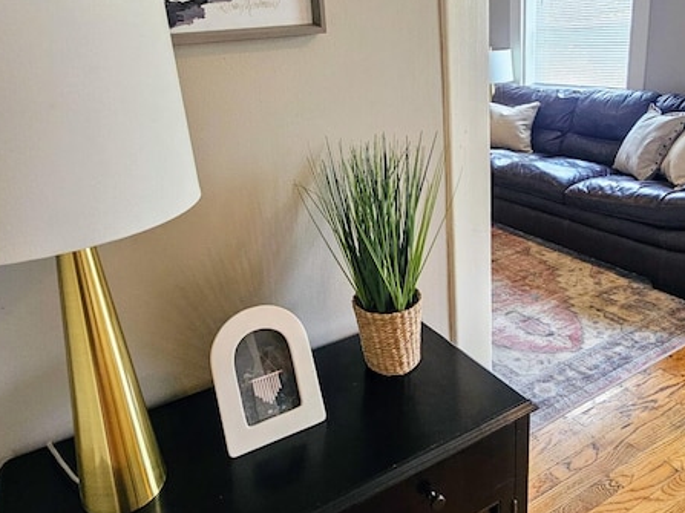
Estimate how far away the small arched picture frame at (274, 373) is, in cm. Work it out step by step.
Opposite edges: (249, 308), (278, 441)
Real size ~ 22.2 cm
Apparent size = sqrt((278 - 249)**2 + (441 - 308)**2) = 136 px
Focal length ~ 560 px
Depth = focal length * real size / apparent size = 560 * 22.2 / 136 = 91.4 cm
